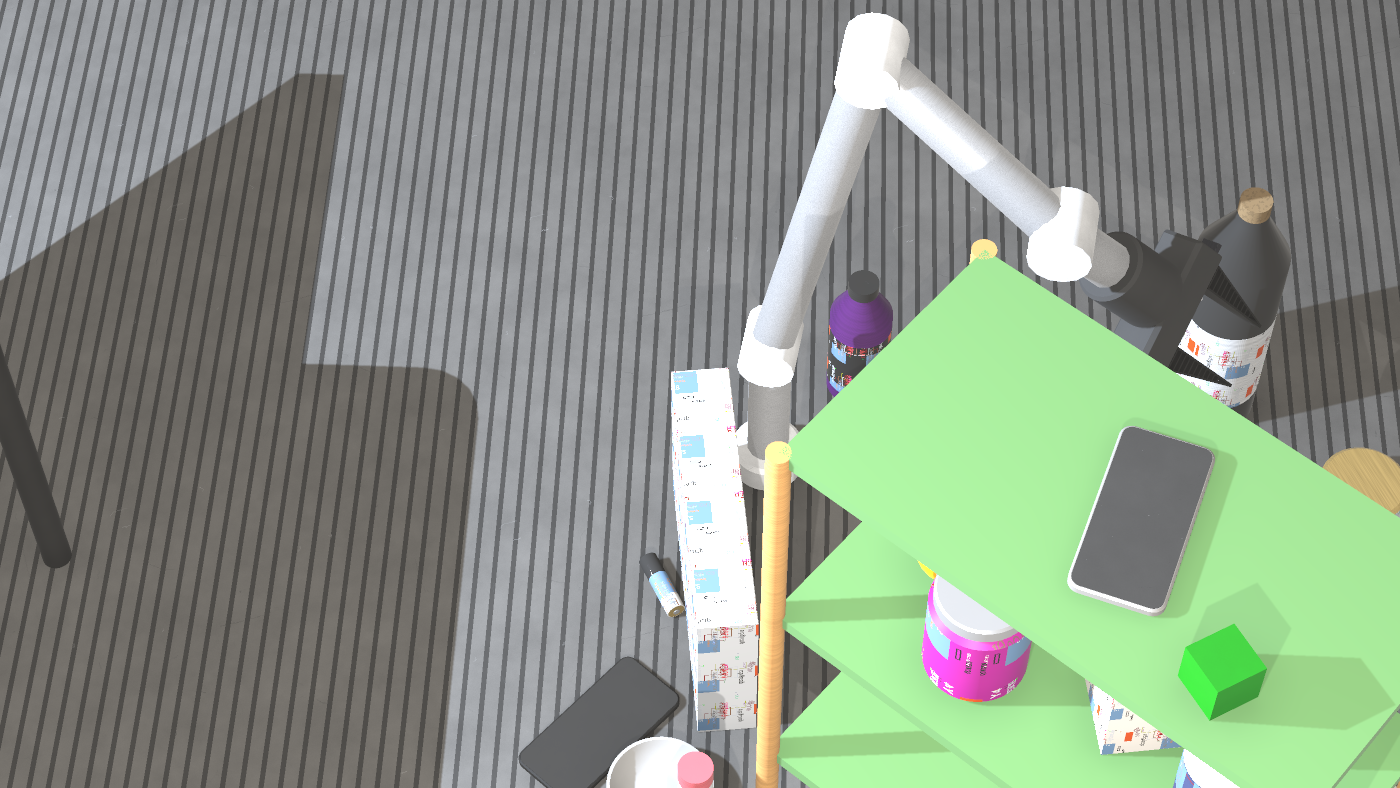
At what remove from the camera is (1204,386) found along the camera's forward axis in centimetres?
279.5

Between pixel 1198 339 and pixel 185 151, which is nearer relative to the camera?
pixel 1198 339

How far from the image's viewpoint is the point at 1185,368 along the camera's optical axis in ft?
8.14

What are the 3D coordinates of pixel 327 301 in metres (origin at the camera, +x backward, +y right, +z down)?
(-2.948, -0.381, -0.094)

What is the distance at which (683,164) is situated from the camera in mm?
3050

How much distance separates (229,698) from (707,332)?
61.3cm

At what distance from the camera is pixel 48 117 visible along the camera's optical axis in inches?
121.65

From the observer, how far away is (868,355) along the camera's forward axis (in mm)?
2803

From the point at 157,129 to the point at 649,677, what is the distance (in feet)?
2.81

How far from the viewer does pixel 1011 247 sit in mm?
2986

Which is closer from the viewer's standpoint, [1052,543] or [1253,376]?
[1052,543]

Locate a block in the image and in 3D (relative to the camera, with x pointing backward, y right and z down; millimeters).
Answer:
[1222, 672], at (-1883, 341, 182)

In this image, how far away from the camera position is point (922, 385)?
6.764 feet

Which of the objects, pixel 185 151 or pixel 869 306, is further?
pixel 185 151

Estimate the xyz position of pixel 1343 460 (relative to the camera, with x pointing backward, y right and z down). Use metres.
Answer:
(-2.791, 0.622, 0.064)

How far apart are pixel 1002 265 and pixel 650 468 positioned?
77.5cm

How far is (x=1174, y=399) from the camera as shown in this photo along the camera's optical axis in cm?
205.4

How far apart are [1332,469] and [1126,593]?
0.90 meters

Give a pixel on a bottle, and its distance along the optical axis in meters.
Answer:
(1259, 286), 2.661 meters
